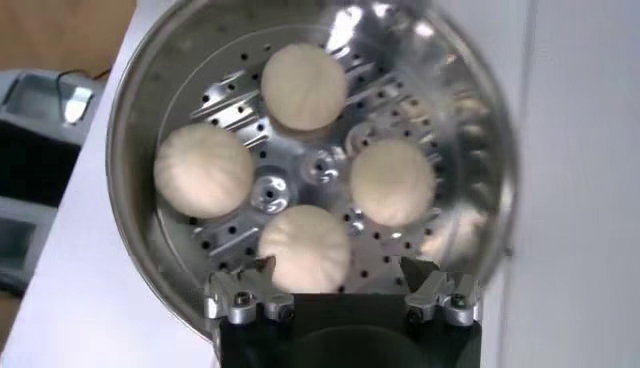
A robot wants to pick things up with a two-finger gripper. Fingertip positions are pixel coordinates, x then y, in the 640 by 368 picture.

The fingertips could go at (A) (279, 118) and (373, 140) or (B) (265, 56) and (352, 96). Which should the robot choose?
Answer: B

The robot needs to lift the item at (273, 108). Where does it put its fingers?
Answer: [[253, 82], [351, 102]]

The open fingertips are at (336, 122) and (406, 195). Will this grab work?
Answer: No

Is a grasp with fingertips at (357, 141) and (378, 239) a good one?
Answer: No

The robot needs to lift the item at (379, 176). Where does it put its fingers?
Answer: [[366, 138], [411, 229]]

